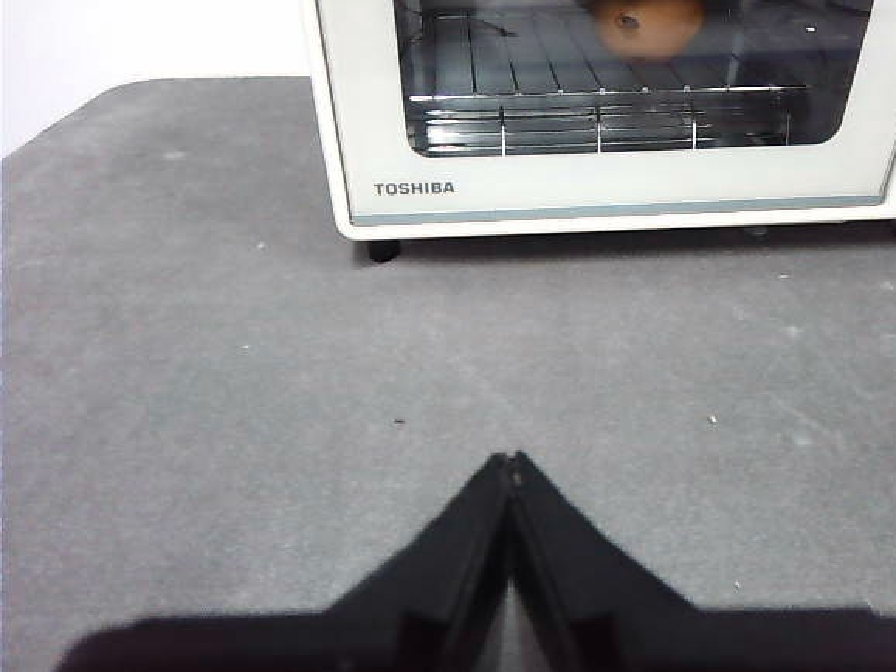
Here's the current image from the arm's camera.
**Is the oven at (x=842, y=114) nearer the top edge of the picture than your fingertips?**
yes

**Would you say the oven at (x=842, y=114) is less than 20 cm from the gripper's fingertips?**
no

